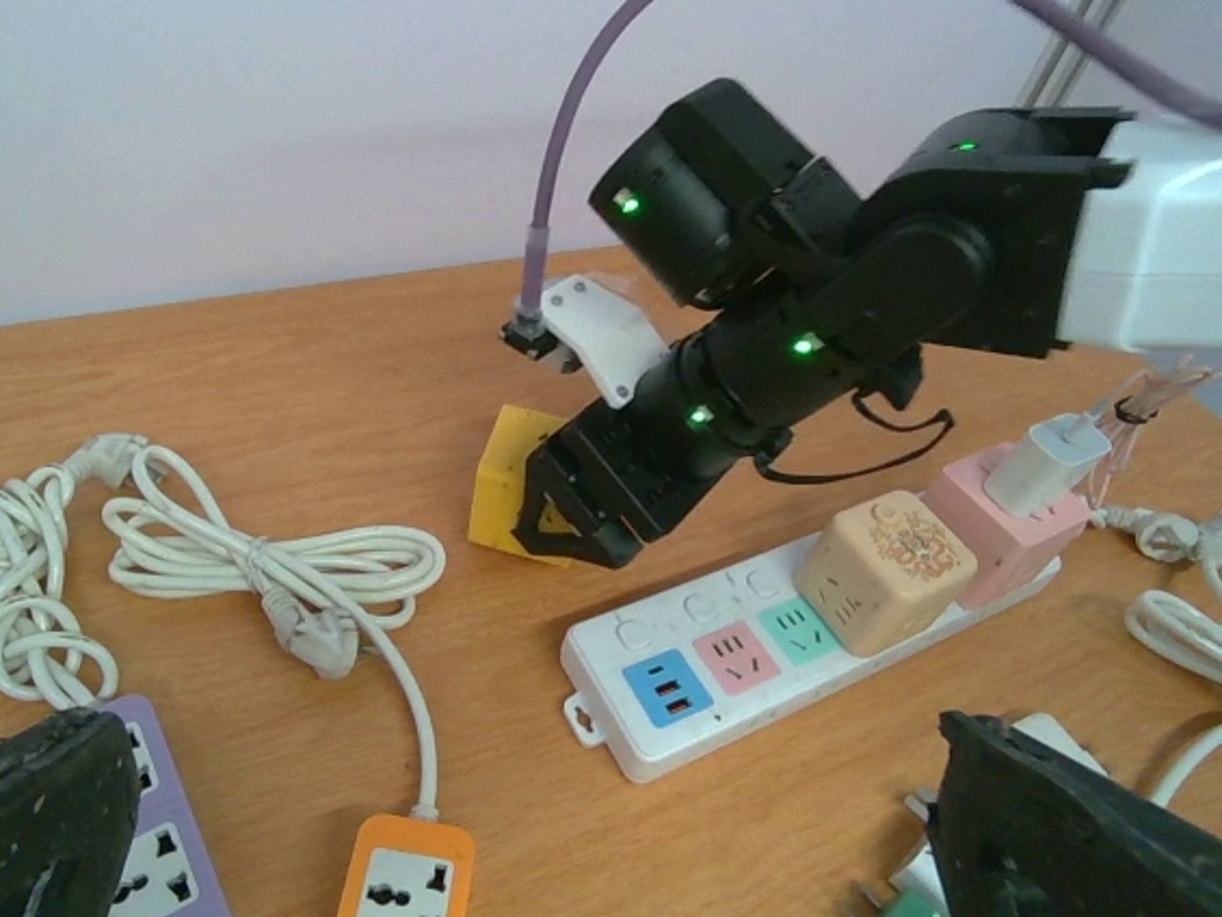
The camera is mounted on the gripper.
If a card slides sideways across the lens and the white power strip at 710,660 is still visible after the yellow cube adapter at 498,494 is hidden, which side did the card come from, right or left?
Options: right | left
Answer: left
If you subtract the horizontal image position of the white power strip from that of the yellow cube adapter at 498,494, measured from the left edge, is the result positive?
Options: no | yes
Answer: no
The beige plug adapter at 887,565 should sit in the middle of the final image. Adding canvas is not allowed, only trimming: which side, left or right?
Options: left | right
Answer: left
